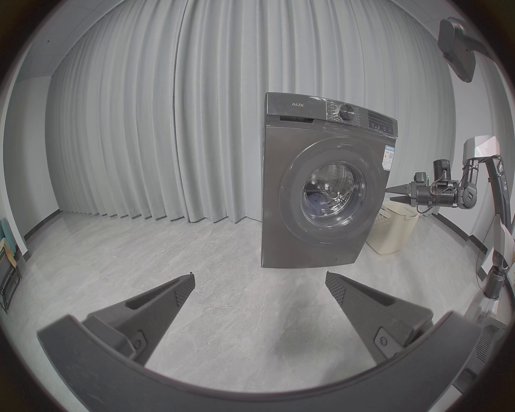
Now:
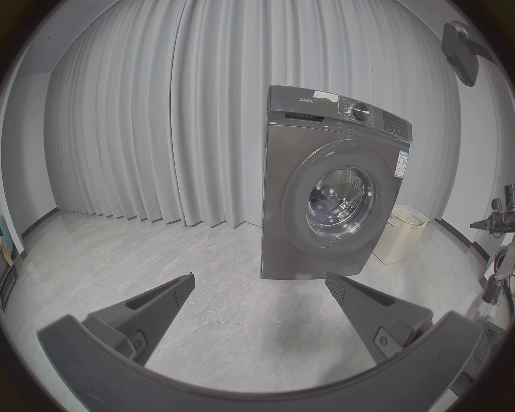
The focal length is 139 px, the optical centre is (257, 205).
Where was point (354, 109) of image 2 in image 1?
[340, 111]
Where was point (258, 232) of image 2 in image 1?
[259, 226]
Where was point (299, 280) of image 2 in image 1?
[297, 269]
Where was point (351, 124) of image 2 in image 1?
[338, 124]
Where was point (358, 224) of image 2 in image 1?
[351, 215]
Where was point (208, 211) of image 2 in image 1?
[210, 208]
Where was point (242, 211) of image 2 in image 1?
[243, 207]
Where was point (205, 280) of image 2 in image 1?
[210, 270]
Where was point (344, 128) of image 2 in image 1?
[332, 127]
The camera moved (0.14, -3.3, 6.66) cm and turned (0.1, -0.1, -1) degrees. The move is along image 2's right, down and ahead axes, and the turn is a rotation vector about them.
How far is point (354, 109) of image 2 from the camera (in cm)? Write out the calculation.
In image 1: (340, 111)
Lens distortion: too large to triangulate
Depth ~ 32.1 cm
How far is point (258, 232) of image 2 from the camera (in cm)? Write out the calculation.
In image 1: (259, 226)
Lens distortion: small
With the camera's turn undone = (259, 226) rotated by (-0.1, 0.1, 1) degrees = (259, 226)
Shift in y = 226 - 232 = -6 px, too small to triangulate
Depth ~ 109.3 cm
